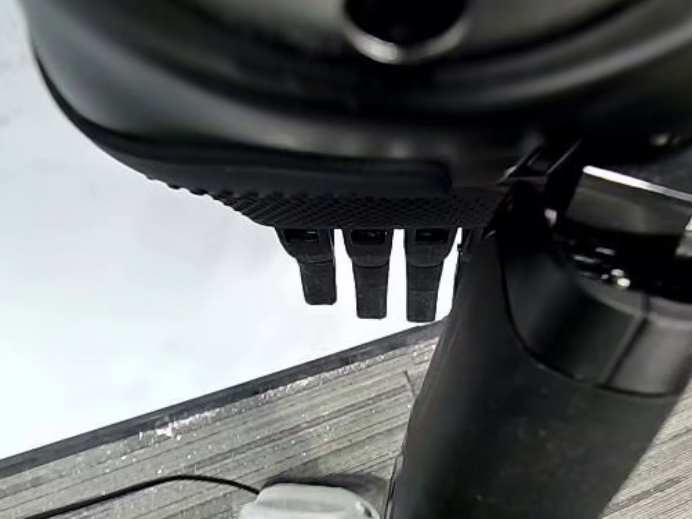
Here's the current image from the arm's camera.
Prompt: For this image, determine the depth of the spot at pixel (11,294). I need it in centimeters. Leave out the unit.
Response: 36.4

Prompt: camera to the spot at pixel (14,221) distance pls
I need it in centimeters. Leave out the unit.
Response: 32.0

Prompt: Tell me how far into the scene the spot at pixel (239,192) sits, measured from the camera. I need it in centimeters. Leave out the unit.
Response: 7.2

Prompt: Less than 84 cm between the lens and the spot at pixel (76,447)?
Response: yep

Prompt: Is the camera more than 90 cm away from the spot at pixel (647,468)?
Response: nope

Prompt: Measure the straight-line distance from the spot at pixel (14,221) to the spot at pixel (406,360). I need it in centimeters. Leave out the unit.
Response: 46.2

